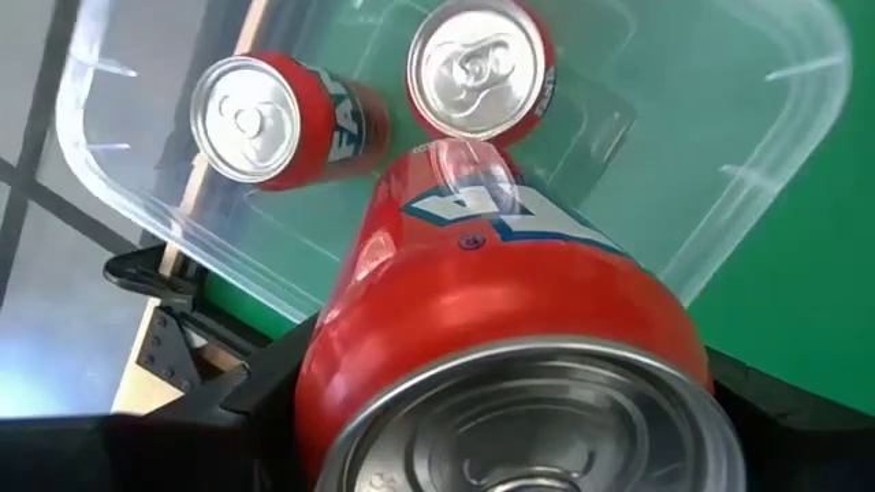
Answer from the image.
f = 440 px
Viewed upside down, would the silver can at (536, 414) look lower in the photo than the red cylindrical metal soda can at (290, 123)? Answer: no
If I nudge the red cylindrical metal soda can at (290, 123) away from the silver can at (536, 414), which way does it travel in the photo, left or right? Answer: left
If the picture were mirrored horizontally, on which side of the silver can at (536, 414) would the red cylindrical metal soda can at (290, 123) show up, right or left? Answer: right
